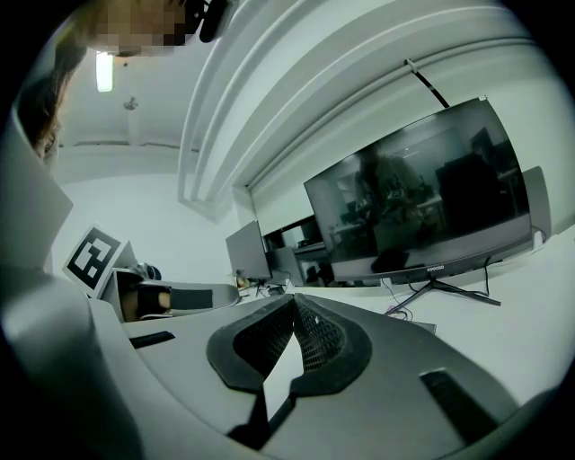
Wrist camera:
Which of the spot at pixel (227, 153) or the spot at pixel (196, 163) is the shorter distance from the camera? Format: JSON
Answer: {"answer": "spot at pixel (227, 153)"}
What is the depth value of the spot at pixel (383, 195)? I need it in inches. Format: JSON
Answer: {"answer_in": 11.7}
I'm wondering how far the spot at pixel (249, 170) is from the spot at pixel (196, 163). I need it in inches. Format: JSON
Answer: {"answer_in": 59.6}
